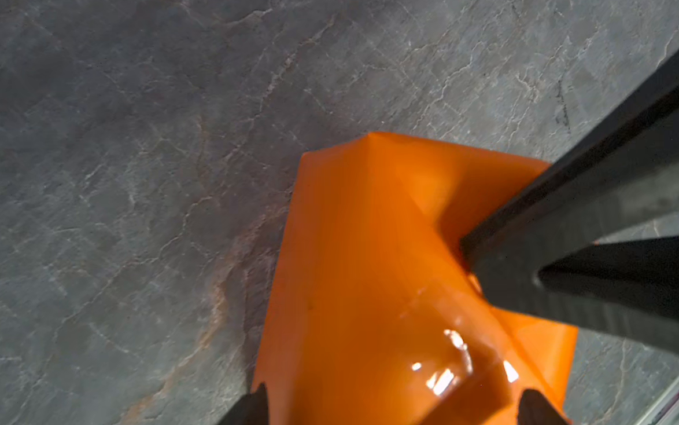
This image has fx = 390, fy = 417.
foreground pick, the point at (534,289) vs the point at (280,17) ... The point at (534,289).
the point at (221,377) z distance from camera ... 223 millimeters.
closest between the point at (216,402) and the point at (604,160) ... The point at (604,160).
